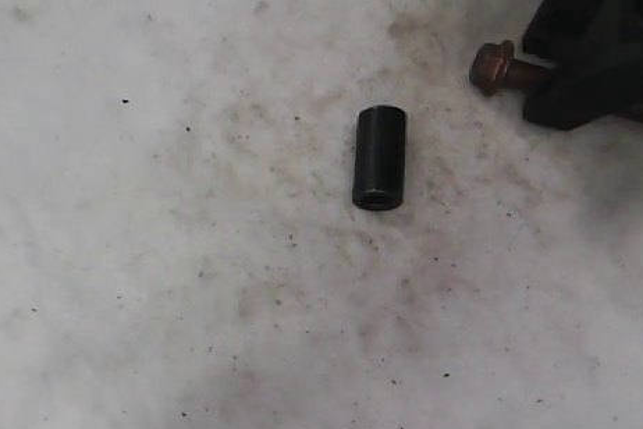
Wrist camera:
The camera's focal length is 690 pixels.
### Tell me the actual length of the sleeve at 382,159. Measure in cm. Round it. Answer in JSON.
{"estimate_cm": 4}

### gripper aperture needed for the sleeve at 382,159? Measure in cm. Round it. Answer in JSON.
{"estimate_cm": 2}

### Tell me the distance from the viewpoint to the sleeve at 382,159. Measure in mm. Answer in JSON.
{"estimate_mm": 242}

